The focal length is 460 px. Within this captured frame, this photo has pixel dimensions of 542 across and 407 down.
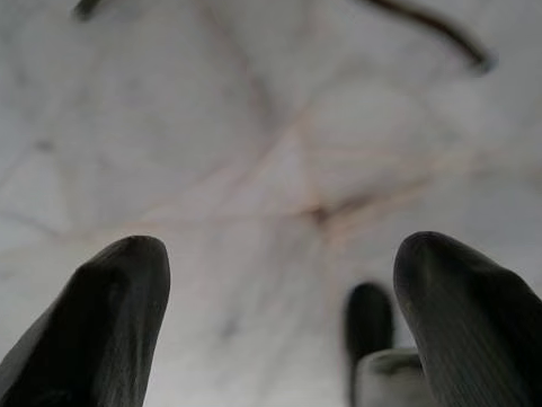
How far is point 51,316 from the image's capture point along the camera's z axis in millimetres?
63

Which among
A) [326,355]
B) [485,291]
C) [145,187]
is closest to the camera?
[485,291]

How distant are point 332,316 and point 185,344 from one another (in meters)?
0.231

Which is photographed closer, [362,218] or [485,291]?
[485,291]

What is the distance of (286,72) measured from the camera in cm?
79.6

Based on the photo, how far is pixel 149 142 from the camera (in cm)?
79.9

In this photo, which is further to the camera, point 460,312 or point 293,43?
point 293,43

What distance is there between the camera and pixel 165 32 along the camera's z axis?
83.1 centimetres

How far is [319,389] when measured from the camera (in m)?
0.657

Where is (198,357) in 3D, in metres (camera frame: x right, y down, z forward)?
(-0.111, 0.238, 0.689)

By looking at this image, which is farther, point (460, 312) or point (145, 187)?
point (145, 187)

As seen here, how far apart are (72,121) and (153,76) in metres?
0.168

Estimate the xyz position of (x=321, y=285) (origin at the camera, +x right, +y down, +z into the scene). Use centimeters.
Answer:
(7.5, 12.4, 68.1)

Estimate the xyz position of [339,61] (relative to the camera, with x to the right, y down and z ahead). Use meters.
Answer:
(0.116, -0.238, 0.788)

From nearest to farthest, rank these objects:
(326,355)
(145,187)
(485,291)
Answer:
(485,291), (326,355), (145,187)

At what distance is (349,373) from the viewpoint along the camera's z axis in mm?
655

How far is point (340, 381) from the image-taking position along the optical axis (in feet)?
2.149

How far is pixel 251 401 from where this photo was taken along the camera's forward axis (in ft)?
2.191

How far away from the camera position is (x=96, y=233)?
2.551 ft

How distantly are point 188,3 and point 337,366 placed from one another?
2.204 ft

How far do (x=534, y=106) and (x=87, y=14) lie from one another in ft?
2.634

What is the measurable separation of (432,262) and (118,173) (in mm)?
768

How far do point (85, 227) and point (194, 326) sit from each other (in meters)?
0.268
